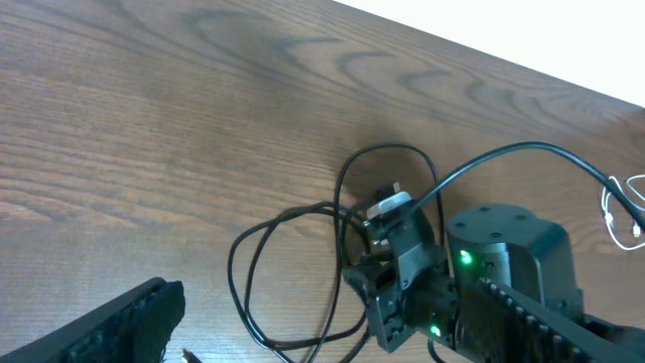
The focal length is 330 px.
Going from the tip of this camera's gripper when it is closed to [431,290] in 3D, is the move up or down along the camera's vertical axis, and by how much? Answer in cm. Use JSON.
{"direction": "down", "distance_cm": 5.9}

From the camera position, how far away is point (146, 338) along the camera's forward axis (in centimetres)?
8.6

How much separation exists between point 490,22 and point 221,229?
20.38 inches

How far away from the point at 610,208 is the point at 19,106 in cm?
92.7

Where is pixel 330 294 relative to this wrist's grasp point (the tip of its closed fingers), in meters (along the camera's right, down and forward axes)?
(0.007, 0.102, 0.298)

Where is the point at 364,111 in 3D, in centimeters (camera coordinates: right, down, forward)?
(5.6, -10.0, 46.5)

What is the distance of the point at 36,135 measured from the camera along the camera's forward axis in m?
0.31

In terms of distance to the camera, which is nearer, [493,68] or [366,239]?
[366,239]

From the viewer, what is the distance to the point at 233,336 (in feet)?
1.13

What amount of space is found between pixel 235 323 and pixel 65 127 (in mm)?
264

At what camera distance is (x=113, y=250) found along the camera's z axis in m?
0.32

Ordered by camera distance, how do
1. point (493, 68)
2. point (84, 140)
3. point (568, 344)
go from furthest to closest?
point (493, 68), point (84, 140), point (568, 344)

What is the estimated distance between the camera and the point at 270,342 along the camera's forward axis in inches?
14.05

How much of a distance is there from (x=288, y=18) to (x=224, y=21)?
0.291 feet

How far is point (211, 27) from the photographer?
0.40 m

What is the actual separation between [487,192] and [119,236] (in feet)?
1.67

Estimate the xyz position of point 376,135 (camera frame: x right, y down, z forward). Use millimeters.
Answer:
(73, -65, 464)

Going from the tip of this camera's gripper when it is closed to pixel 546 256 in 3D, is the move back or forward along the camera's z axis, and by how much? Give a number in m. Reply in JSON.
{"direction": "forward", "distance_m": 0.088}

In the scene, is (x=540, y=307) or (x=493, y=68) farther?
(x=493, y=68)

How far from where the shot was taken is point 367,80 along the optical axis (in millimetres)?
478

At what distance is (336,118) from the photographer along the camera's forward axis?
445 millimetres

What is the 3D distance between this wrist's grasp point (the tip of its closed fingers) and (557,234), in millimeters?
171

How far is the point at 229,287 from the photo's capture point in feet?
1.16

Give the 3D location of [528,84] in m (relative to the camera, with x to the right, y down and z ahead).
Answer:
(0.390, -0.187, 0.622)

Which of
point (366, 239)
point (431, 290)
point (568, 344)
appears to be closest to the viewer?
point (568, 344)

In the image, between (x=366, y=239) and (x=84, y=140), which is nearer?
(x=84, y=140)

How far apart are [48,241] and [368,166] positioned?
0.36 m
